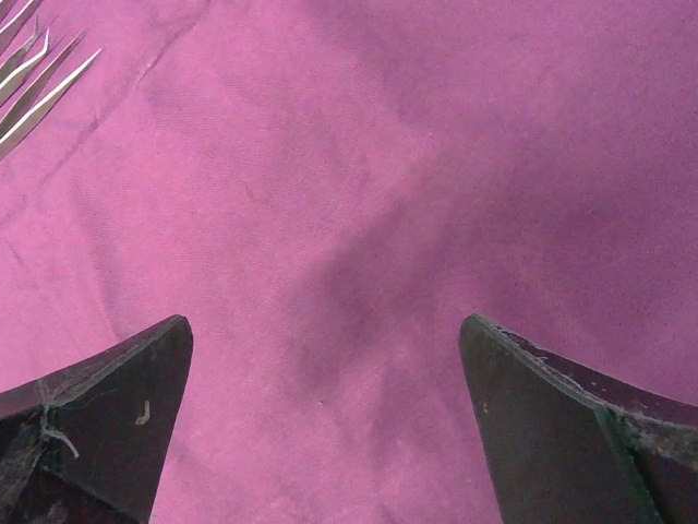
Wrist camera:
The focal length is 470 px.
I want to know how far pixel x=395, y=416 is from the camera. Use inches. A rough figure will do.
8 in.
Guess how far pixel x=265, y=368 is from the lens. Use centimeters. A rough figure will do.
22 cm.
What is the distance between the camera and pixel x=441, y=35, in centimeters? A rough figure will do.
21 cm.
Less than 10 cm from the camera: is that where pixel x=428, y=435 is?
No.
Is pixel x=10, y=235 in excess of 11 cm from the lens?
Yes.
